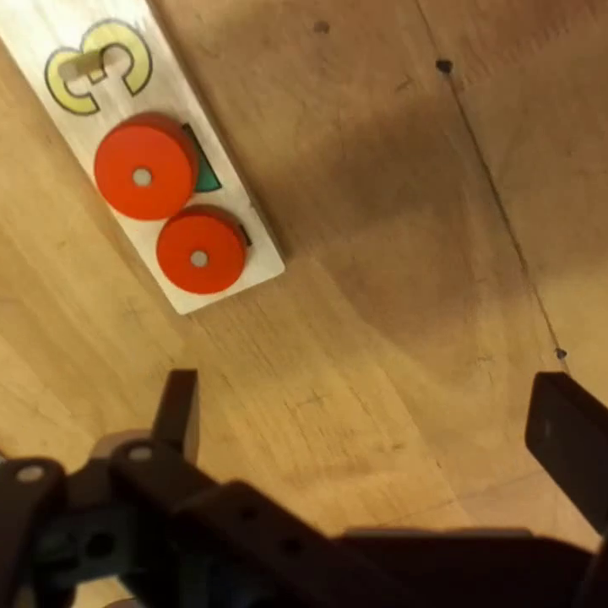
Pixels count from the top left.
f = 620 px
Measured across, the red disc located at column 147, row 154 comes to 4cm.
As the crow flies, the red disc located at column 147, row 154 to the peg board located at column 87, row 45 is 5cm.
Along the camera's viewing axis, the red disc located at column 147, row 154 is 22cm out.
